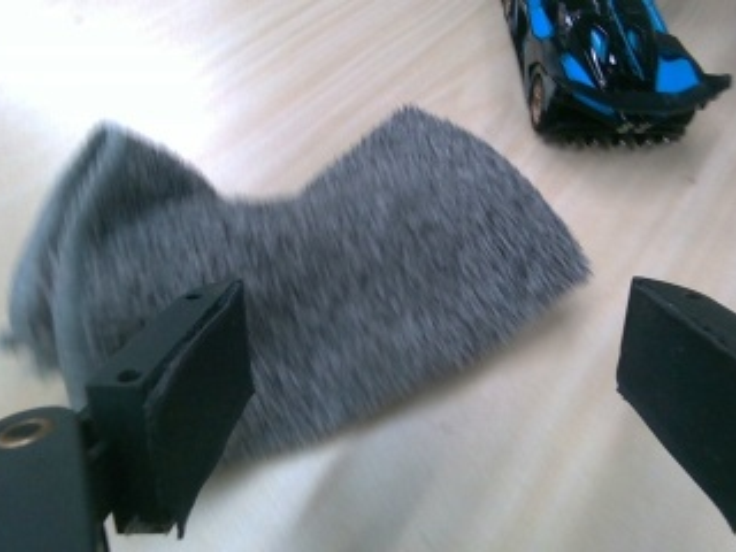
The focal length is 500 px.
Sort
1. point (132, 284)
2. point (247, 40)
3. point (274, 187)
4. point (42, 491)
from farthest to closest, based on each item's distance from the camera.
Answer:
point (247, 40) → point (274, 187) → point (132, 284) → point (42, 491)

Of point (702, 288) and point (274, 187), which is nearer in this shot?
point (702, 288)

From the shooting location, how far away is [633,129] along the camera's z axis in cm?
19.9

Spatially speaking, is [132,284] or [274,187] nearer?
[132,284]

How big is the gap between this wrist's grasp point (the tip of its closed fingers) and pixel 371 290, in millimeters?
52

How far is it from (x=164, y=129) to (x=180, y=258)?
0.11 m

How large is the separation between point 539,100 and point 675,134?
2.32 inches

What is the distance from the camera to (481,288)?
0.16m

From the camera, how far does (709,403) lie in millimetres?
65

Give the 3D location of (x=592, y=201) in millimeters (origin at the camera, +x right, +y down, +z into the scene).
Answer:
(91, -30, 198)

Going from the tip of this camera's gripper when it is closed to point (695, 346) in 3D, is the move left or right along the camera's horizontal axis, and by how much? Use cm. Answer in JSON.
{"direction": "right", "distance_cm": 3.2}

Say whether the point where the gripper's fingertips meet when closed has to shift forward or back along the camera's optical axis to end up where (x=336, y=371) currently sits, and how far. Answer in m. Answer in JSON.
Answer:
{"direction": "forward", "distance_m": 0.043}

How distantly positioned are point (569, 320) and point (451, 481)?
0.224 ft

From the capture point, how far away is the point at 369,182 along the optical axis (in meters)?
0.18

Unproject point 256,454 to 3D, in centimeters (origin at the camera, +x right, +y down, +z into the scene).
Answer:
(-3.3, 5.3, 14.9)

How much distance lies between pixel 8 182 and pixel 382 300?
6.84 inches

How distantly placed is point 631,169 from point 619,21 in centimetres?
6.4

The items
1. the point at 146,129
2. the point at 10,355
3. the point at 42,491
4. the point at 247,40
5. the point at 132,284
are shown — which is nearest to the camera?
the point at 42,491

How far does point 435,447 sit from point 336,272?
2.47 inches

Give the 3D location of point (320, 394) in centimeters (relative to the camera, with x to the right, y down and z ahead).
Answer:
(-1.4, 3.6, 15.4)

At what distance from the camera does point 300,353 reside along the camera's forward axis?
0.16m

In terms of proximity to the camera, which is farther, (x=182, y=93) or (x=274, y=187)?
(x=182, y=93)

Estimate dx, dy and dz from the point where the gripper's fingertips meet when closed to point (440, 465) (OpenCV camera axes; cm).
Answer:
(0.8, 4.8, 3.2)

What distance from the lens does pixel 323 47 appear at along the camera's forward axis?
10.37 inches

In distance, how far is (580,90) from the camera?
191 mm

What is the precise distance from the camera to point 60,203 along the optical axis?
151 mm

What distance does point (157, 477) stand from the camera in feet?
0.20
